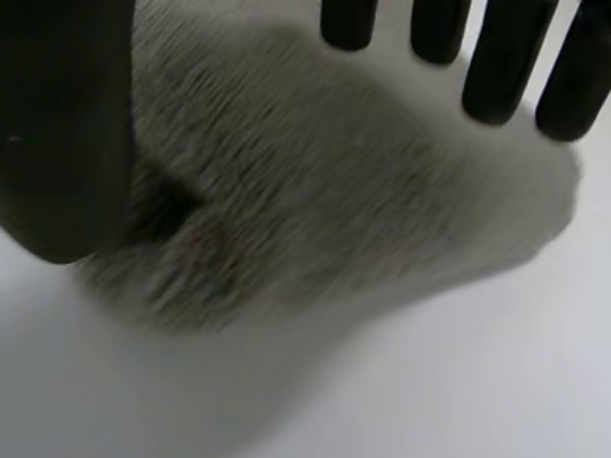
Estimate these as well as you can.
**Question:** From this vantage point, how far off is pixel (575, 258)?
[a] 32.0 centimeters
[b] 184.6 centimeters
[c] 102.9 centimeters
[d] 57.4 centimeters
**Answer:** a

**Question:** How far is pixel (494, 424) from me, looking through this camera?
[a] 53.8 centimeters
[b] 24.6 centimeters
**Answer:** b

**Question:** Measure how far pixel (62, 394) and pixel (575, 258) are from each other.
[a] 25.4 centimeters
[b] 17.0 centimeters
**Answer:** a

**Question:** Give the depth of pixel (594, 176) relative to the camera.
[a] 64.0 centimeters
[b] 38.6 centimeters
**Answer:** b

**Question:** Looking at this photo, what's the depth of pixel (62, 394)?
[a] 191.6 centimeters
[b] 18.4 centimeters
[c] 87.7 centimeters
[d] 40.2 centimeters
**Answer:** b

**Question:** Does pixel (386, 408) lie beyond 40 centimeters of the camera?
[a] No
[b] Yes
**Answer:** a

